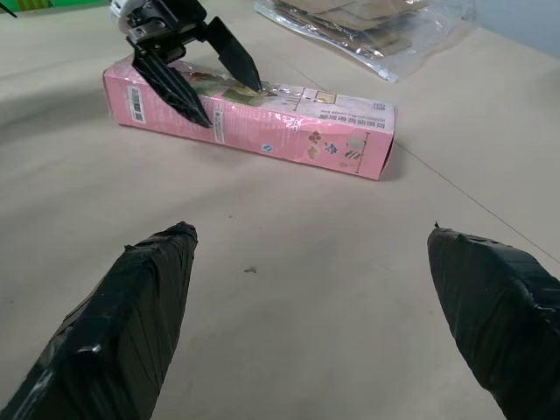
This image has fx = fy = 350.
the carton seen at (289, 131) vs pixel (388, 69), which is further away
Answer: Pixel (388, 69).
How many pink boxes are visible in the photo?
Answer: There is one pink box visible in the photo.
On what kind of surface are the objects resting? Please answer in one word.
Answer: Table
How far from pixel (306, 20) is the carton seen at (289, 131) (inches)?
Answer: 11.0 inches.
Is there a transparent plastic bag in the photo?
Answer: Yes, a transparent plastic bag is visible near the top of the photo.
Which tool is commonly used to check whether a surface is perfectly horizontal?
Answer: A spirit level
